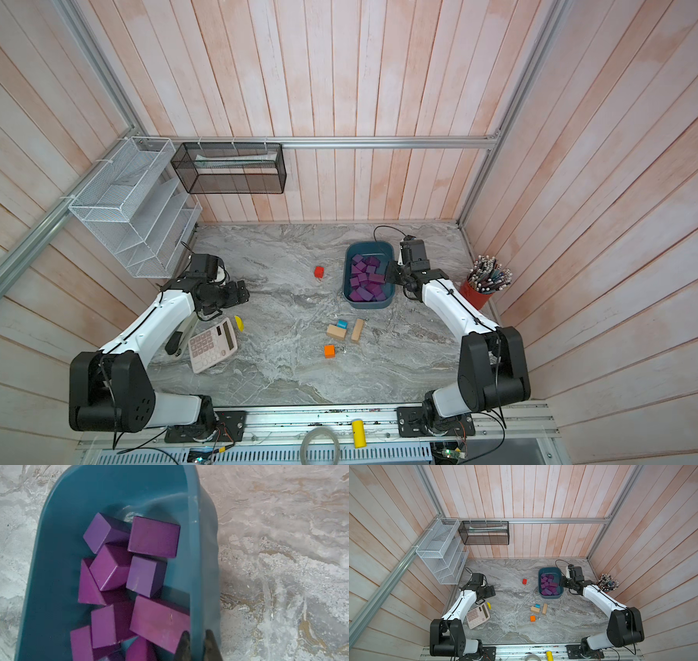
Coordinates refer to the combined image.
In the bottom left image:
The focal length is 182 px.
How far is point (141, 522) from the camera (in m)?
0.161
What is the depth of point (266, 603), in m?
0.206
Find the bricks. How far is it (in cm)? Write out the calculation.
Pixel: (153, 537)
Edges: (130, 533), (178, 542)
Apparent size = √((178 - 130)² + (542 - 533)²) = 49 px
Real size ≈ 4.2 cm
Depth = focal length · real size / apparent size = 182 · 4.2 / 49 = 15.6 cm
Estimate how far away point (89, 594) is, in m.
0.172
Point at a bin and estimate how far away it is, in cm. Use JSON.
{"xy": [124, 469], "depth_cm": 15.8}
